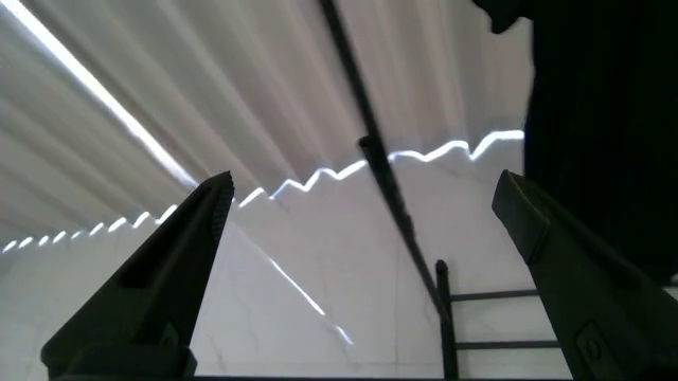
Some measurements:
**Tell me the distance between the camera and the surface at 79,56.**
About 4 feet

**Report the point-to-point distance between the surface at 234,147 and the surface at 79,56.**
About 2 feet

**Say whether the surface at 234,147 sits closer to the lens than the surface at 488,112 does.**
No

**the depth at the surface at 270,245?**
About 5 feet

